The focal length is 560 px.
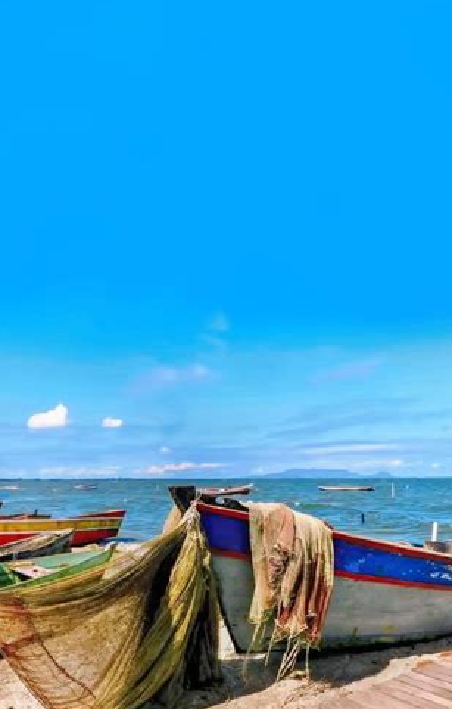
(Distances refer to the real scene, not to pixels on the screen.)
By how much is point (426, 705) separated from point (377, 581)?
77.4 inches

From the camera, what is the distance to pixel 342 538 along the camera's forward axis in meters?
7.47

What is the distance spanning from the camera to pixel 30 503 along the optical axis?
2262 inches

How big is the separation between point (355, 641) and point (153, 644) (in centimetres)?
308

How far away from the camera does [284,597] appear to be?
23.3ft

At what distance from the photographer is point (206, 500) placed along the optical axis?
23.3 ft

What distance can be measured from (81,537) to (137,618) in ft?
44.3

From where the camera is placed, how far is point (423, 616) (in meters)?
8.66

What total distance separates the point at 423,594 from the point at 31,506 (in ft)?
164

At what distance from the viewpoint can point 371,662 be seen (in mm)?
8041

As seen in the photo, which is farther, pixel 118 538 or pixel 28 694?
pixel 118 538

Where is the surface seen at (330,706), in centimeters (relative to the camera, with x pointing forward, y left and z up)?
(594, -97, -333)

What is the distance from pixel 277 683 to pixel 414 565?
237 centimetres

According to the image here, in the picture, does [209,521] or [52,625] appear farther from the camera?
[209,521]

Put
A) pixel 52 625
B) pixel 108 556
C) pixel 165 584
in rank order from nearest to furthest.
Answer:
pixel 52 625 < pixel 165 584 < pixel 108 556

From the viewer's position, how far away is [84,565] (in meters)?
9.98

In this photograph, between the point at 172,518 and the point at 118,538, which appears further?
the point at 118,538

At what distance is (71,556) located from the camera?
11.4 meters

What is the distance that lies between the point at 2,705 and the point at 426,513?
142ft

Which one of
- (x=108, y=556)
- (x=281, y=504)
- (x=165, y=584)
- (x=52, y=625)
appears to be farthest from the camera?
(x=108, y=556)

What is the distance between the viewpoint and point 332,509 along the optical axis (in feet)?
185

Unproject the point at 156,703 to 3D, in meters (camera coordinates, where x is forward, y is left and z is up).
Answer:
(6.59, 0.79, -3.76)

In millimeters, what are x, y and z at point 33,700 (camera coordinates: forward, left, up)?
(7188, 2365, -4146)
